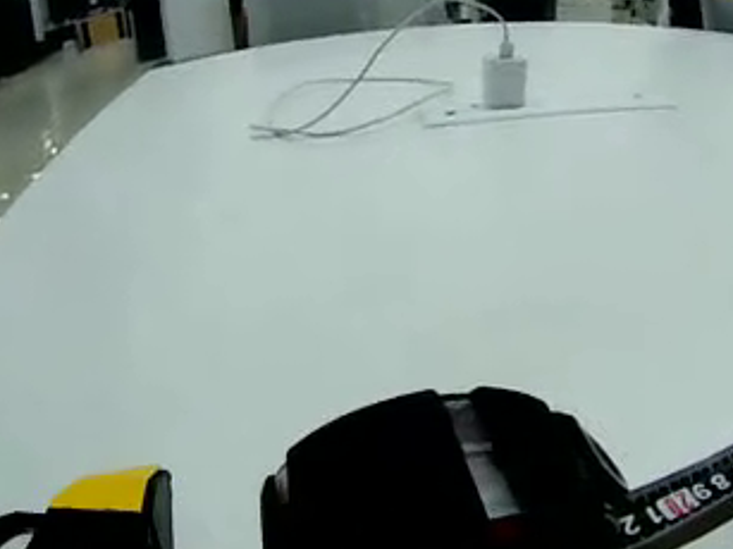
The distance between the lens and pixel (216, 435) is 202 millimetres.
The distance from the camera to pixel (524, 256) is 278 millimetres.
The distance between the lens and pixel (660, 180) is 336 millimetres.
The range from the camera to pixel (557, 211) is 316 millimetres.
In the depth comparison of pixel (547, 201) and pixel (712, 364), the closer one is pixel (712, 364).
